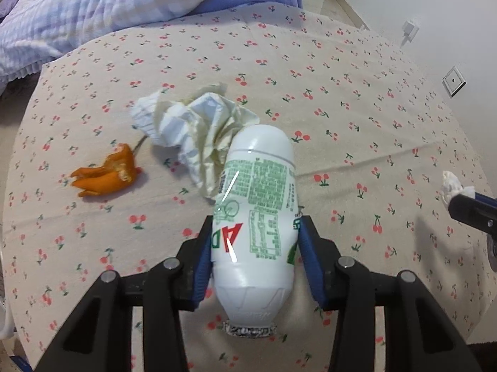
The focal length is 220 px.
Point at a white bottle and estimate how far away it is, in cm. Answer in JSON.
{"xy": [256, 200], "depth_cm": 10.8}
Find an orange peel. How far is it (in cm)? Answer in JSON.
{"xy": [104, 179], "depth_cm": 13.8}
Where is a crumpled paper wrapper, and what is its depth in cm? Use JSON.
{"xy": [196, 126], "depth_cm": 14.1}
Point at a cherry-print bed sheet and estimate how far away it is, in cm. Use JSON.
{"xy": [355, 115], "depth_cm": 23.0}
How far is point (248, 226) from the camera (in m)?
0.099
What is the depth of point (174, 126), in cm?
13.6
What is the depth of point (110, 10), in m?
0.238
